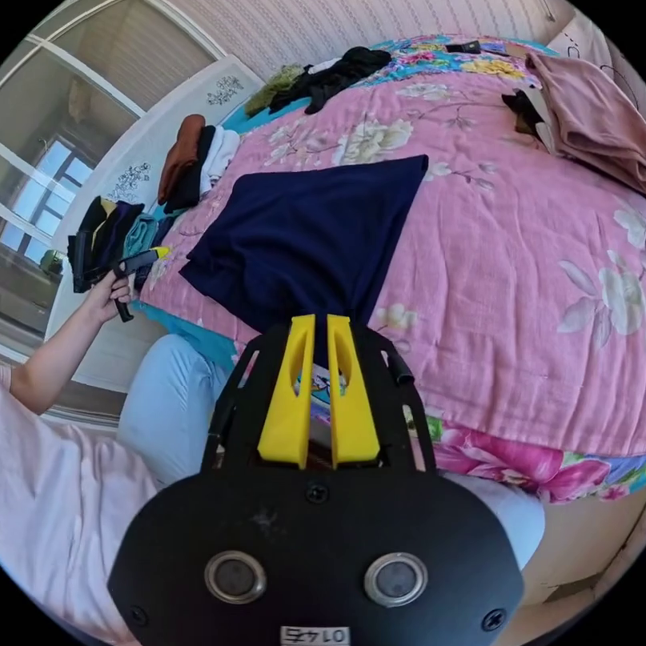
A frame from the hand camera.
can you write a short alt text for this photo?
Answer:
a person uses hand-held grippers beside a bed with clothes laid out on a pink floral cover.
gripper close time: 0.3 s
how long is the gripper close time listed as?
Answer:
it's listed as 0.3 s.
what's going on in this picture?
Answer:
someone sitting by a bed is holding a black gripper with yellow jaws near a dark blue piece of fabric, with more clothes placed around the bed.
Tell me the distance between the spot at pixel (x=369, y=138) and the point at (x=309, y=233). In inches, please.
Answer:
9.7in
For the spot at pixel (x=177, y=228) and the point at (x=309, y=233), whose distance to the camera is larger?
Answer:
the spot at pixel (x=177, y=228)
